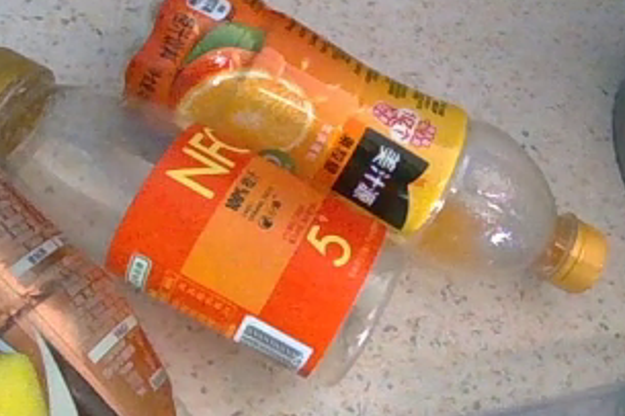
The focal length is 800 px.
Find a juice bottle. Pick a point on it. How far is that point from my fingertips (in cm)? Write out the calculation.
Where the fingertips would meet: at (432, 400), depth ≈ 9.3 cm
Juice bottle: at (242, 68), depth ≈ 28.6 cm
Ahead = object depth − fingertip depth = 28.6 − 9.3 = 19.3 cm
Right of the fingertips ≈ -6.5 cm
Down from the fingertips ≈ -4.8 cm
Straight-line distance = √(ahead² + right² + down²) = √(19.3² + (-6.5)² + (-4.8)²) = 20.9 cm
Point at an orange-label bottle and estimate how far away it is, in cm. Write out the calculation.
Location: (224, 236)
Edge pixels: (139, 191), (353, 304)
Size in the image = √((353 − 139)² + (304 − 191)²) = 242 px
True size ≈ 7.5 cm
Distance = focal length × true size / size in the image = 800 × 7.5 / 242 = 24.8 cm
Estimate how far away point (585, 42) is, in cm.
49.2
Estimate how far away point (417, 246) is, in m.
0.310
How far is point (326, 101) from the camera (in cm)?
29.5
